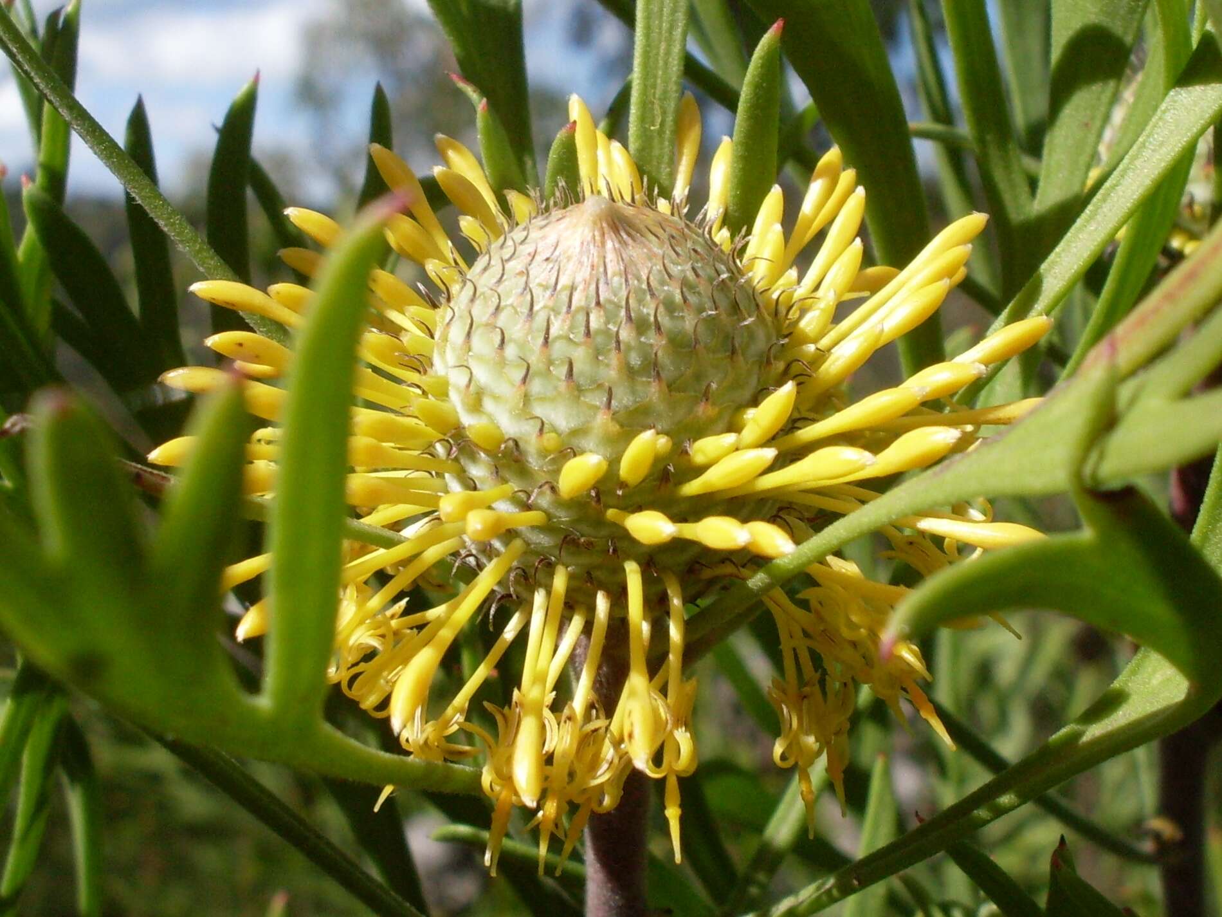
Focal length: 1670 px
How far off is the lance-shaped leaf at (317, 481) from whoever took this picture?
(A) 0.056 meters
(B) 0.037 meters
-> (A)
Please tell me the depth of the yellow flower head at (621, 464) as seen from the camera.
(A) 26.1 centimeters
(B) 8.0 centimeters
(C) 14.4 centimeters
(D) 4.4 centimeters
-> (B)
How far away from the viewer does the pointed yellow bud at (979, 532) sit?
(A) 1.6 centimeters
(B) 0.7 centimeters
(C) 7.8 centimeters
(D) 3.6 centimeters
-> (C)
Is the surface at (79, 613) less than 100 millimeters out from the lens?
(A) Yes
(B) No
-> (A)
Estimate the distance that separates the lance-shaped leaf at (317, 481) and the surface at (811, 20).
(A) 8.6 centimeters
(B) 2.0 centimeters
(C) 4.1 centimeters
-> (C)
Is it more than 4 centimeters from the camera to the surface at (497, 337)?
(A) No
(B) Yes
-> (B)
